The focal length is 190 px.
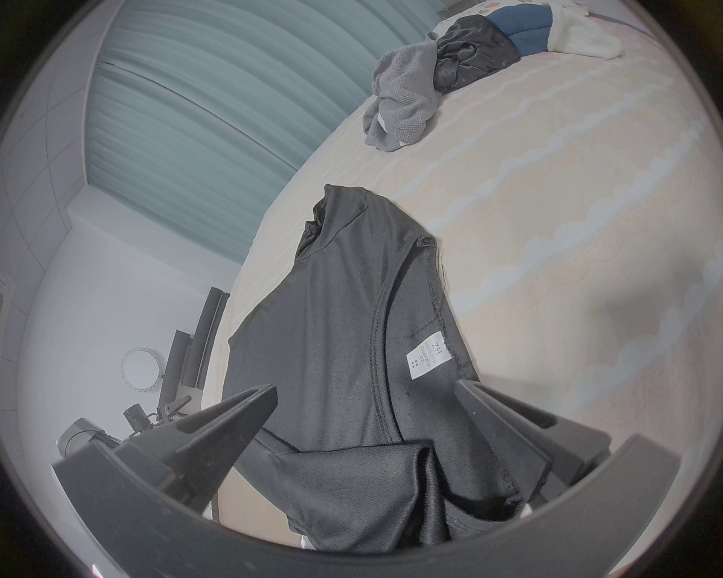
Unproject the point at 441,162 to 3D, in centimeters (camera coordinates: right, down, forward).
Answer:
(8.9, -14.0, 18.4)

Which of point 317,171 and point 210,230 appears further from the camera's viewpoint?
point 210,230

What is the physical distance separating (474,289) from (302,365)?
0.650 feet

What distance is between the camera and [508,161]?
0.406ft

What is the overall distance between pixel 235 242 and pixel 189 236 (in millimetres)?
627

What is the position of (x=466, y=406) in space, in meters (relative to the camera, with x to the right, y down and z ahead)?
(0.050, 0.056, 0.077)

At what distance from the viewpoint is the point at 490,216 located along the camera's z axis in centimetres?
12.5

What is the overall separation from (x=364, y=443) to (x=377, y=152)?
16.27 inches

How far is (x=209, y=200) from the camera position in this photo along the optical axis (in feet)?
5.109

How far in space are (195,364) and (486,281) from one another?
2528 mm

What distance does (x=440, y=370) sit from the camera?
0.107m

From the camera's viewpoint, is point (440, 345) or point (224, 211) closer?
point (440, 345)

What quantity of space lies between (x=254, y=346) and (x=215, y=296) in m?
2.259

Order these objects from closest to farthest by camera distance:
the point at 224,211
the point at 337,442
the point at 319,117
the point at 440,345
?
the point at 440,345 < the point at 337,442 < the point at 319,117 < the point at 224,211

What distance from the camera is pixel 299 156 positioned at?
4.318 ft

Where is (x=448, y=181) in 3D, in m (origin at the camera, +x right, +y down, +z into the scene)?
(0.086, -0.106, 0.167)

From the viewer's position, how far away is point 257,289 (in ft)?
1.703

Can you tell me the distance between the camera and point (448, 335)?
4.44 inches

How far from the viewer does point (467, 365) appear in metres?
0.099

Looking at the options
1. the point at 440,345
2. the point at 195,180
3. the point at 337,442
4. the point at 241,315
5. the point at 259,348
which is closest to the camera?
the point at 440,345

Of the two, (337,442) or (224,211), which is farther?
(224,211)

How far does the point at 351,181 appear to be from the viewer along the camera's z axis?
1.100 feet

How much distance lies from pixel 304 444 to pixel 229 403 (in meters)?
0.151
